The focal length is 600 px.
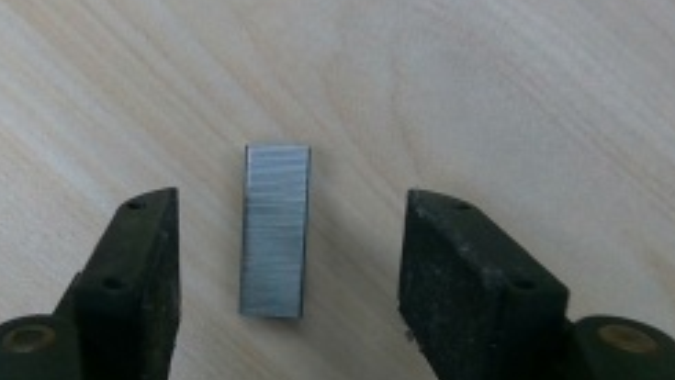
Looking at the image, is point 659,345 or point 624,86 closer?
point 659,345

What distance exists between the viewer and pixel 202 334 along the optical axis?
12.7cm

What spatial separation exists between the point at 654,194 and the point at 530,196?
2.5 centimetres

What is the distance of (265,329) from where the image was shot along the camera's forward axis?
12.8cm

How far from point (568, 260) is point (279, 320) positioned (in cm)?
6.2

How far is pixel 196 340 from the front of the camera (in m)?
0.127

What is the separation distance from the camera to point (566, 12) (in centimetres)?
13.2

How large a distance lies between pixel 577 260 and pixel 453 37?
5.3 centimetres

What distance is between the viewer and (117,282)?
6.8cm

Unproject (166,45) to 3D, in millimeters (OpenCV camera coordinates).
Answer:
(-36, -31, 124)

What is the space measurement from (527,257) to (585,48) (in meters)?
0.069

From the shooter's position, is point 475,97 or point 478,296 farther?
point 475,97

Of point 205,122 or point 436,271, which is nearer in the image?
point 436,271

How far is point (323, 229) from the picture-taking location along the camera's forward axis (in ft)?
0.421

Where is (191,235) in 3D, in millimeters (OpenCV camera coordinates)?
(-32, 10, 126)

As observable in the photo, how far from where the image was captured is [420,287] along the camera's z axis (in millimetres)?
95

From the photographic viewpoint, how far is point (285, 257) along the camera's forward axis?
11.8cm

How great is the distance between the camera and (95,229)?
124mm

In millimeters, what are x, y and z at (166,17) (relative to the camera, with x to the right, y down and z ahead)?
(-36, -37, 124)

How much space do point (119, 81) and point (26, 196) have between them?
3.3 cm
